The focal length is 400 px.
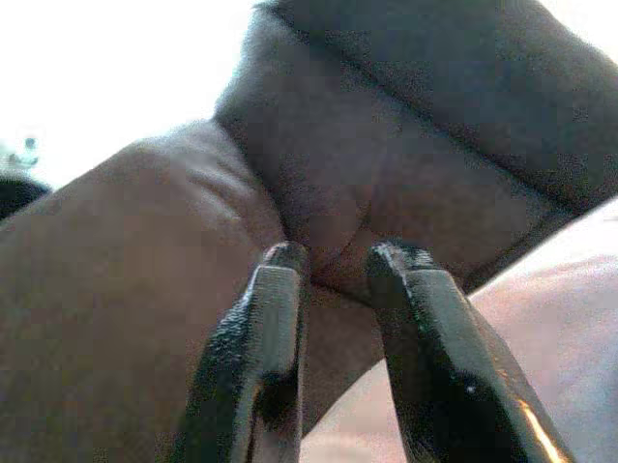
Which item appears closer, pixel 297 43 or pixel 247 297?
pixel 247 297

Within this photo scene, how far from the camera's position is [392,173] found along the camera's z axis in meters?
0.601

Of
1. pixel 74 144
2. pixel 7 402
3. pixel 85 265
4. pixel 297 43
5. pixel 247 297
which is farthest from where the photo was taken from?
pixel 74 144

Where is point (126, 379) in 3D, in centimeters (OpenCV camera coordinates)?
(-12.8, 10.4, 27.5)

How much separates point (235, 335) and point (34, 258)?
31.4 centimetres

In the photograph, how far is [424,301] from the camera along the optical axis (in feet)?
0.216

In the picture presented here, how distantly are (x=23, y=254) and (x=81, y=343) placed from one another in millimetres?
95

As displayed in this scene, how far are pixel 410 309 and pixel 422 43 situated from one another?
1.825ft

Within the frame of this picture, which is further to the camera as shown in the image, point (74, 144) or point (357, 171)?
point (74, 144)

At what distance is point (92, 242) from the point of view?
1.111ft

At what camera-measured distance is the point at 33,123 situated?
0.923 meters

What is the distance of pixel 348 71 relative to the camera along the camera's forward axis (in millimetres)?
567

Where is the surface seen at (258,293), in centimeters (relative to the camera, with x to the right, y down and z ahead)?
(-0.9, 1.1, 7.0)

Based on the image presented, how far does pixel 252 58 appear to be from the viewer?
562mm

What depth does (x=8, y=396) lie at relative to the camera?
0.229 meters

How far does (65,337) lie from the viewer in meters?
0.266

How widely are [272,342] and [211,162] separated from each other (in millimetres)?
513

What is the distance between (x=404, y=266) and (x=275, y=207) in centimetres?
53.5

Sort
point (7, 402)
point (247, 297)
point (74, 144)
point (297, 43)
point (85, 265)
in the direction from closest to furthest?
1. point (247, 297)
2. point (7, 402)
3. point (85, 265)
4. point (297, 43)
5. point (74, 144)

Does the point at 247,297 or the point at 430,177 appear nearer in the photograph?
the point at 247,297

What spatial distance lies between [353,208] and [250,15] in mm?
320

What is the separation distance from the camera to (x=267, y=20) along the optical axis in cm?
55.5

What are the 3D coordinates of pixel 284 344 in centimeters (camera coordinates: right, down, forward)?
(-0.4, 1.8, 6.0)
